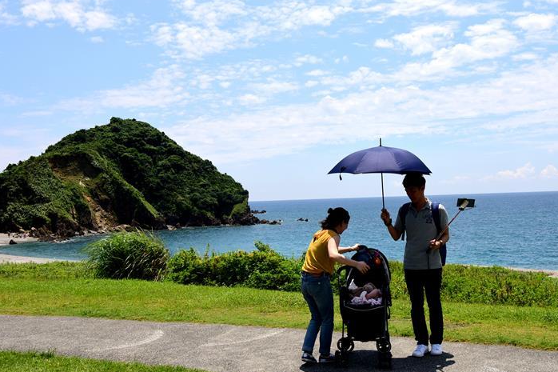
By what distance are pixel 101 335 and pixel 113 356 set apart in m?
1.51

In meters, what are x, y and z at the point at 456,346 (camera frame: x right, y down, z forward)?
(2.45, 2.21, 6.98)

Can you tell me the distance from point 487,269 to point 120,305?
1920 cm

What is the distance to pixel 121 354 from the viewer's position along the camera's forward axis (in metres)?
7.29

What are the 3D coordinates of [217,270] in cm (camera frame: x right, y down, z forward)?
(-190, 262, 1597)

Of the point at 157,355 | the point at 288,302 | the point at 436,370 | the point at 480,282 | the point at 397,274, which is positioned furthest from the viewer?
the point at 397,274

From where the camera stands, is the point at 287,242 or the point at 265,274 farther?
the point at 287,242

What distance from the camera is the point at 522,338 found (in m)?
7.23

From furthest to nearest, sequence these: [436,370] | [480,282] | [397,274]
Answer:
[397,274] → [480,282] → [436,370]

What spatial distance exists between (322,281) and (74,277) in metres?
14.6

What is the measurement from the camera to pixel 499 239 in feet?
225

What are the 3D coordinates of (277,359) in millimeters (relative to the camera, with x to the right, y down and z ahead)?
(-13, 2262, 6677)

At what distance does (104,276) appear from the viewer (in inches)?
712

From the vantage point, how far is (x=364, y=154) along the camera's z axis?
6.65 m

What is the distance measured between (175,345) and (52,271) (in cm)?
1619

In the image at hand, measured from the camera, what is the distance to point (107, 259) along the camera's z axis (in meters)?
18.2

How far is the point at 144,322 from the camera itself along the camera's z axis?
31.3 feet

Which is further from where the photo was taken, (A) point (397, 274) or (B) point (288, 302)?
(A) point (397, 274)

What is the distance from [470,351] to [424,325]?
30.1 inches

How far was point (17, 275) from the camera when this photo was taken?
20.0 metres

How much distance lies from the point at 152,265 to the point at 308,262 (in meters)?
12.9

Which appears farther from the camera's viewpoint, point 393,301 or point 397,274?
point 397,274

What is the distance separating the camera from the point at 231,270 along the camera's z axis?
15.9 metres
